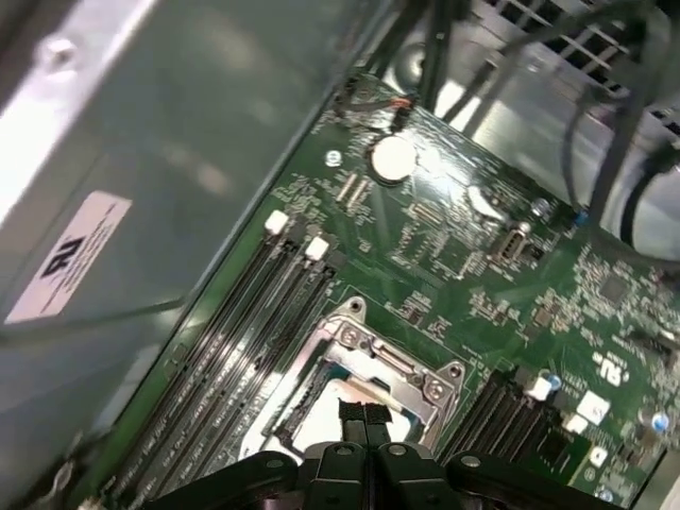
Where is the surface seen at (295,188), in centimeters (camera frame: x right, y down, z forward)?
(-2.0, -3.4, 20.0)

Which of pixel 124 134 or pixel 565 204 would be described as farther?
pixel 565 204

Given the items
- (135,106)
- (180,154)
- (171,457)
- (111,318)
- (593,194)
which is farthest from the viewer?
(171,457)

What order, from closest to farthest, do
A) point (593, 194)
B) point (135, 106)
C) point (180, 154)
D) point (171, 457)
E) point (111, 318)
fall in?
point (135, 106) < point (180, 154) < point (111, 318) < point (593, 194) < point (171, 457)

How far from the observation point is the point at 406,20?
218 millimetres

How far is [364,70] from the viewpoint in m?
0.201

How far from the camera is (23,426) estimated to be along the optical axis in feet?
0.399

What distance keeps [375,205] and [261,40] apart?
0.349 ft

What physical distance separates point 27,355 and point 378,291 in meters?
0.140

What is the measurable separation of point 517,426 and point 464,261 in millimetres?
81

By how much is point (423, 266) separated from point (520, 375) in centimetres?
6.4

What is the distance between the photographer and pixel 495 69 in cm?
21.8

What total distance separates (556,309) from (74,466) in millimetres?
231

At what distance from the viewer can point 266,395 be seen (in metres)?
0.197

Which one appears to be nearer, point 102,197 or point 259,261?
point 102,197

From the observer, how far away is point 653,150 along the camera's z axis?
21.7cm

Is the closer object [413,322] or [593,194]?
[593,194]

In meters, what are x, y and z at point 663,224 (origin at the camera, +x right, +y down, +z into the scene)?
(0.171, -0.019, 0.219)

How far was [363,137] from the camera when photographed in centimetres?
20.1

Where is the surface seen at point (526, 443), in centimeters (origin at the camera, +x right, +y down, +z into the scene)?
(8.8, 8.6, 19.6)

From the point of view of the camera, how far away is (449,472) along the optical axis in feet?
0.352

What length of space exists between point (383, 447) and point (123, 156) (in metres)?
0.093

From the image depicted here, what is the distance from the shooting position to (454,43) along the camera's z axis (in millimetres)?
220
